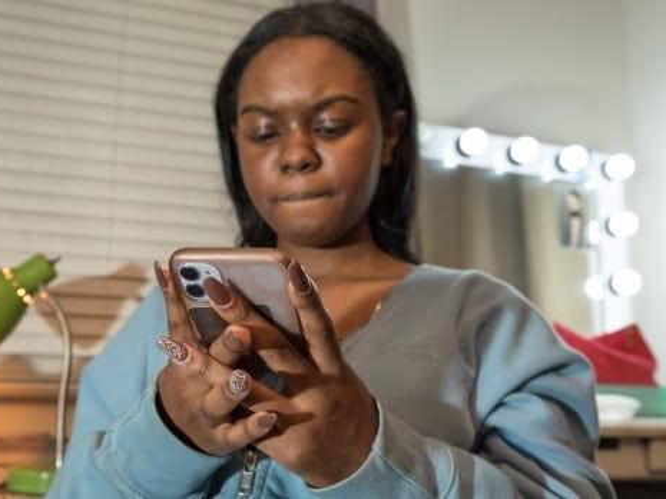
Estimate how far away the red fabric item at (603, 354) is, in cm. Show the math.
Opposite edges: (553, 324), (655, 384)
Physical size ≈ 23.8 cm
Size in pixels = √((655 - 553)² + (384 - 324)²) = 118 px
Focal length ≈ 750 px
Depth = focal length × physical size / size in pixels = 750 × 23.8 / 118 = 151.3 cm
